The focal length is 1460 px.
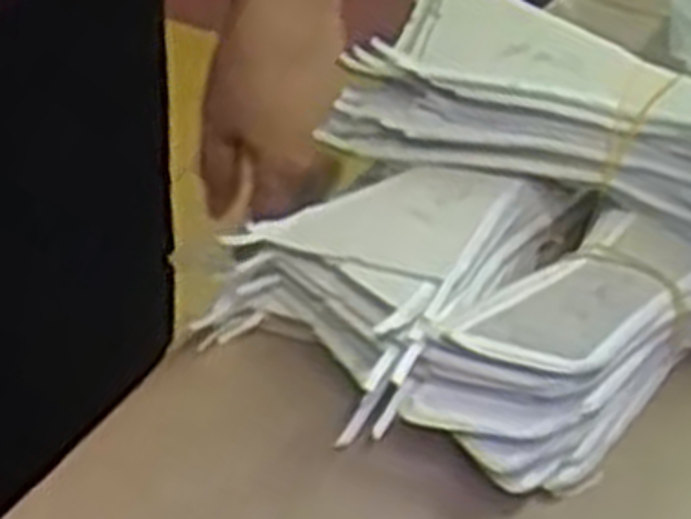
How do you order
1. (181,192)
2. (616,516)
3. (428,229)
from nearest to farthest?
(616,516) → (428,229) → (181,192)

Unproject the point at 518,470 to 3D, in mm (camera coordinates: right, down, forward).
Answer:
(48, 59, 407)

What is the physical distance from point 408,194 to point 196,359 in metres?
0.088

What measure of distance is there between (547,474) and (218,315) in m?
0.121

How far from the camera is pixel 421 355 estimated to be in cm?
42.8

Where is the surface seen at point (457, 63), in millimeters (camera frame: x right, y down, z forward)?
(38, -66, 494)

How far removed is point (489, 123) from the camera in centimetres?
49.6

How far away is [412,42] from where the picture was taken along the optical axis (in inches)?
20.00

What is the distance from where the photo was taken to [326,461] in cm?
43.8

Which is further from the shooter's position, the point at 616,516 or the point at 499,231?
the point at 499,231

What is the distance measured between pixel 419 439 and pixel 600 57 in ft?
0.502

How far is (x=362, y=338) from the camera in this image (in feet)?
1.447

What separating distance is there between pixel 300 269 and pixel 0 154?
1.911 feet

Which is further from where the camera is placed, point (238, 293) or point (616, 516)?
point (238, 293)

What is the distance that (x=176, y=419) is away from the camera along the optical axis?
1.470 ft

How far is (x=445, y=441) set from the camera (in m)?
0.433

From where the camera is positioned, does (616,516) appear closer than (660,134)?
Yes

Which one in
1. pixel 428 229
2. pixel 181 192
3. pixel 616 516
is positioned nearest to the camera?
pixel 616 516

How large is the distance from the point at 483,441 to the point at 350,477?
0.045m

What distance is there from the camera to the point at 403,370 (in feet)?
1.403

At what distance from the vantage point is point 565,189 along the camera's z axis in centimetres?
50.0

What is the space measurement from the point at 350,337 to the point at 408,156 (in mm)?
91

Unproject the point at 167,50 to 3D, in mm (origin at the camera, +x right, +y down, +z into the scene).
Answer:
(-87, -103, 751)
